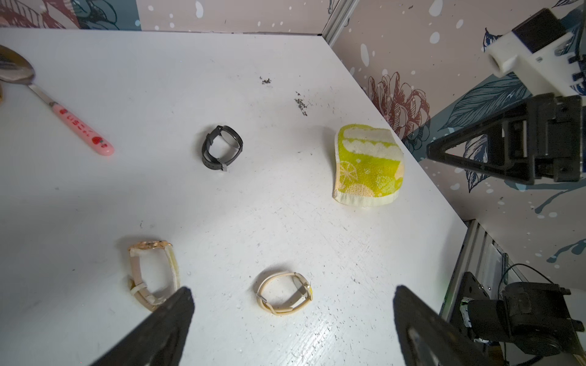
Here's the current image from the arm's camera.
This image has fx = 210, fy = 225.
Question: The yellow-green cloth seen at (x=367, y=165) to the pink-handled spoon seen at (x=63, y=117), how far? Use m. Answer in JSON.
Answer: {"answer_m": 0.438}

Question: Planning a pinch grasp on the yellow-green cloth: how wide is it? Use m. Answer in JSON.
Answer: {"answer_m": 0.121}

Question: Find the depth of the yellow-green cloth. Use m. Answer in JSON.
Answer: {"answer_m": 0.379}

